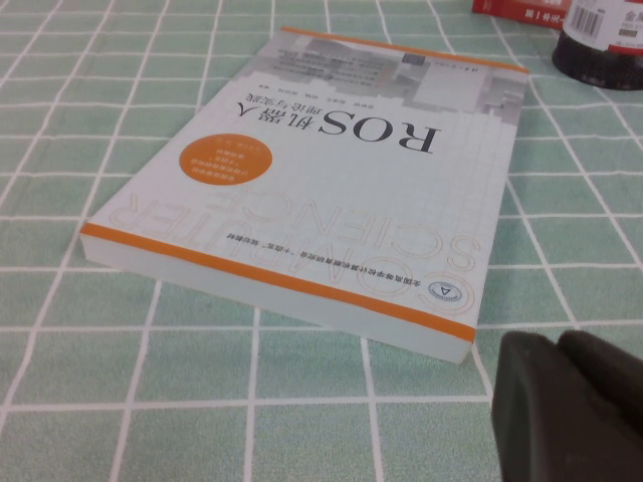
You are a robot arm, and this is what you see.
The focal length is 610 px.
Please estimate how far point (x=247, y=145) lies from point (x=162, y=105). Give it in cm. About 10.6cm, straight-line.
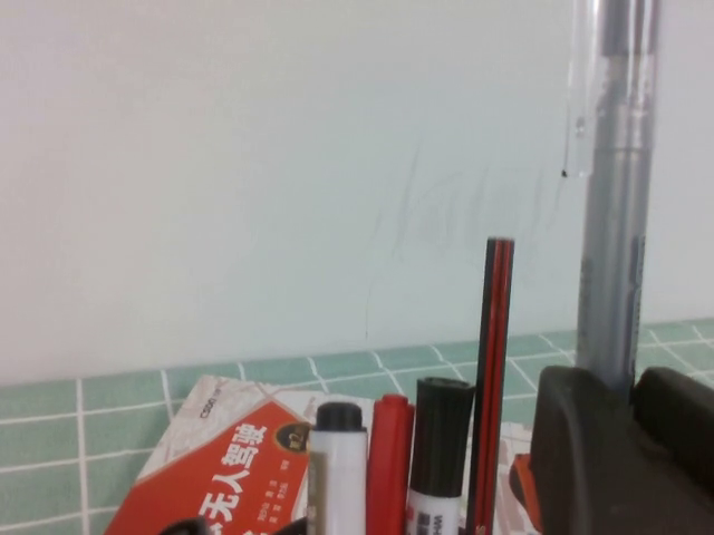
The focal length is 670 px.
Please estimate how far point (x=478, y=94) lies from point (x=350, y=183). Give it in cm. About 10.2cm, straight-line.
